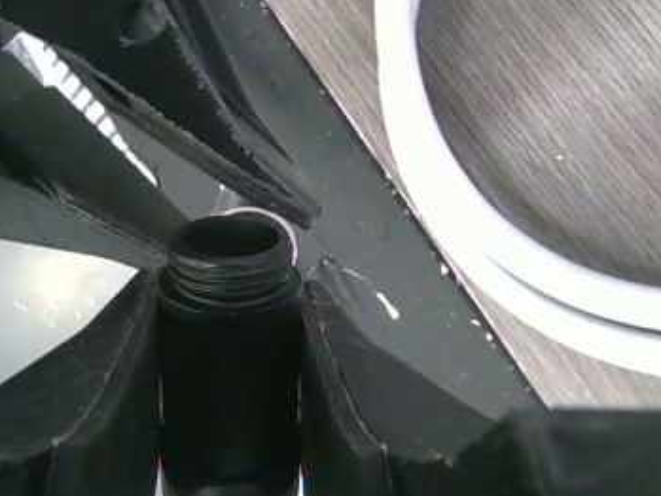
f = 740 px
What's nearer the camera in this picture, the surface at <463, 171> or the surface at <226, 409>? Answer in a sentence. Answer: Comparing the surface at <463, 171> with the surface at <226, 409>, the nearer to the camera is the surface at <226, 409>.
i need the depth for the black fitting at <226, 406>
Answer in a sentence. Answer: The black fitting at <226, 406> has a depth from the camera of 12.0 centimeters.
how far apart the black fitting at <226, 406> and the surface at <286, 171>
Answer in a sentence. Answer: The actual distance between the black fitting at <226, 406> and the surface at <286, 171> is close to 6.4 centimeters.
